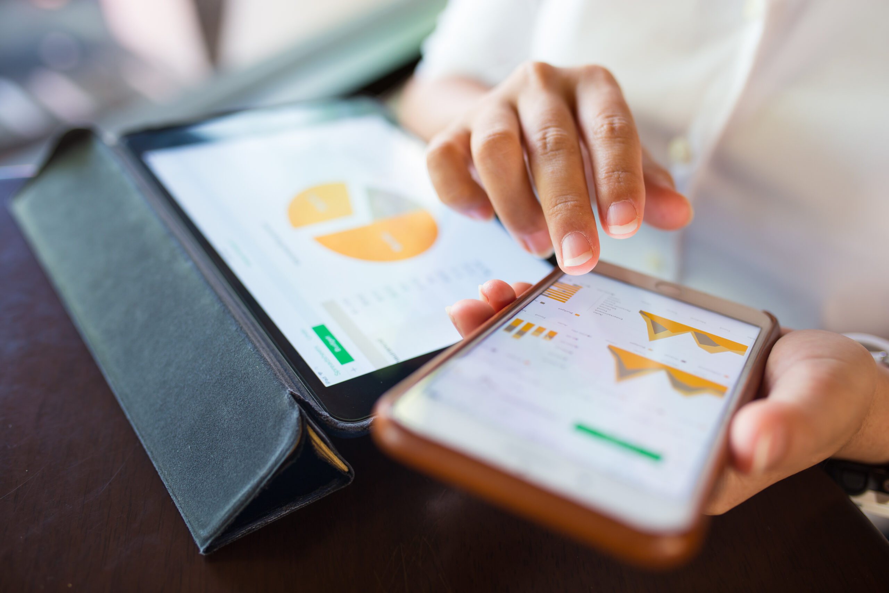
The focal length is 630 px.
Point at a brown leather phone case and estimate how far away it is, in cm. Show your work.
Pixel: (534, 494)
Endpoints: (371, 430), (705, 516)
Apparent span = √((705 - 371)² + (516 - 430)²) = 345 px
Actual span ≈ 8.8 cm
Depth = focal length × actual span / apparent span = 630 × 8.8 / 345 = 16.1 cm
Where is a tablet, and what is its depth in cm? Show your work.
Pixel: (332, 238)
Endpoints: (140, 132), (456, 334)
Apparent span = √((456 - 140)² + (334 - 132)²) = 375 px
Actual span ≈ 17.5 cm
Depth = focal length × actual span / apparent span = 630 × 17.5 / 375 = 29.4 cm
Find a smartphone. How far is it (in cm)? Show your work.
Pixel: (589, 408)
Endpoints: (375, 436), (756, 387)
Apparent span = √((756 - 375)² + (436 - 387)²) = 384 px
Actual span ≈ 11.4 cm
Depth = focal length × actual span / apparent span = 630 × 11.4 / 384 = 18.7 cm
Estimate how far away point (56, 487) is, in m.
0.211
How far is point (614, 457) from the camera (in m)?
0.173
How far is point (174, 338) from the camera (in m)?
0.234
